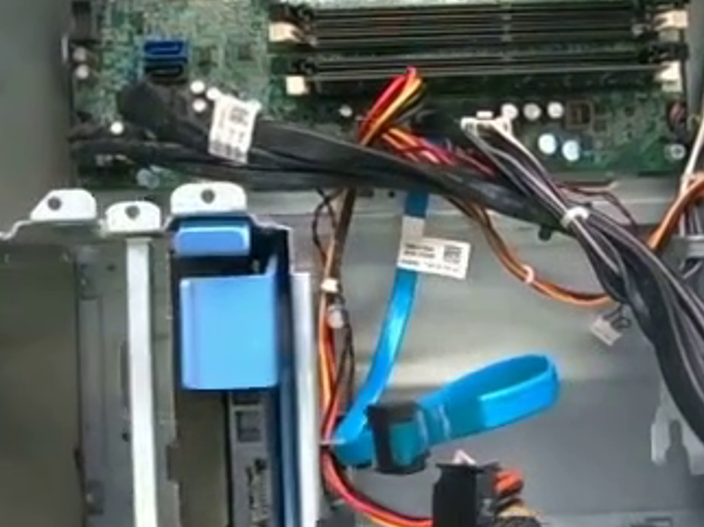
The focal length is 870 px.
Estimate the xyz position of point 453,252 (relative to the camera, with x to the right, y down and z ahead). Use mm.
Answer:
(35, -4, 302)

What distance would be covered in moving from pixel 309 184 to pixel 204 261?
7.9 centimetres

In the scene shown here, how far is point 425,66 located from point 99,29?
0.422ft

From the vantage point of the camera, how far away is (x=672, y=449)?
0.303 m

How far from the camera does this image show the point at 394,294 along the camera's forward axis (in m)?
0.306

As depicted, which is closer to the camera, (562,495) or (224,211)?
(224,211)

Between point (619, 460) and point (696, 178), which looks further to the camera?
point (619, 460)

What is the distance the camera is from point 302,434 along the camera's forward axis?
0.214 meters

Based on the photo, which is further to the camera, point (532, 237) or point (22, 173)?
point (532, 237)

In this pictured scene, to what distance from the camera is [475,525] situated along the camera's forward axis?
0.594ft

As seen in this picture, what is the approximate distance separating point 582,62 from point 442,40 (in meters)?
0.055

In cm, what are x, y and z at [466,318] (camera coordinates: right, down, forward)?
(4.8, 2.2, 36.1)

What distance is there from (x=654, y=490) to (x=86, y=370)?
0.240 metres

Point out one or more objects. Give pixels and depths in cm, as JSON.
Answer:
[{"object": "cage", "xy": [81, 436], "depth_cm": 35.5}]

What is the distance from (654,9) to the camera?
0.328 metres

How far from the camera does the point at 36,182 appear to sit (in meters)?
0.296

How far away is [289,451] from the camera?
0.702ft

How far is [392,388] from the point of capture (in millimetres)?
361
